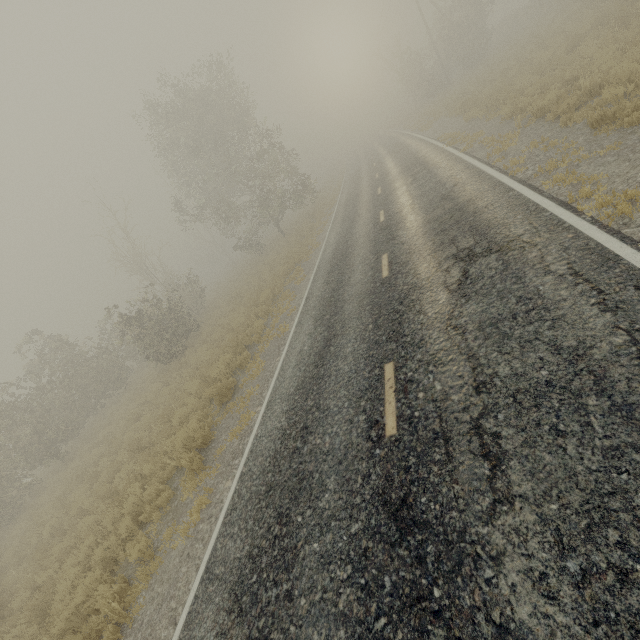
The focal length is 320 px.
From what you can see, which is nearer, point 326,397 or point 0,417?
point 326,397

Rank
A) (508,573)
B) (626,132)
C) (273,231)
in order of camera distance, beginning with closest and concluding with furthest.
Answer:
(508,573), (626,132), (273,231)

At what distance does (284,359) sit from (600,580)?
7567 mm

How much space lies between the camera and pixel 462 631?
2561mm

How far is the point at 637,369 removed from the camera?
3.18m

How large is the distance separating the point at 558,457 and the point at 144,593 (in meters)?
7.25

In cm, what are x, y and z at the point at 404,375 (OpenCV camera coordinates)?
(138, 90, 521)

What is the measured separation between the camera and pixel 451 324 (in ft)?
17.7

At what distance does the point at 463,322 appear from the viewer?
5.25 metres

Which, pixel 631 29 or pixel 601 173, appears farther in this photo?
pixel 631 29

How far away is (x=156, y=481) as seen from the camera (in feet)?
29.2

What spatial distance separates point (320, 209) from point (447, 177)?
16.9 metres

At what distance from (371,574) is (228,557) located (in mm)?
2706

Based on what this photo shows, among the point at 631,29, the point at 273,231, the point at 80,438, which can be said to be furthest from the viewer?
the point at 273,231

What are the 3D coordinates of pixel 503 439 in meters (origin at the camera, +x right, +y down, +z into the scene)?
(1.99, 1.29, 3.46)

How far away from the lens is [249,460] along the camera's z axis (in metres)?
6.54

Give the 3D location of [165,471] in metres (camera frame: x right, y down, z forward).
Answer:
(-4.27, 4.19, 8.84)

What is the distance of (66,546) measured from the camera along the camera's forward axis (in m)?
9.16

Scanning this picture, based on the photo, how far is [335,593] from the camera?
3.41 meters

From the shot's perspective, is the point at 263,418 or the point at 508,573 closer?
the point at 508,573

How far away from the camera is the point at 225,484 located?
6754 mm

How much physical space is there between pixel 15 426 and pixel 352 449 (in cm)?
2271
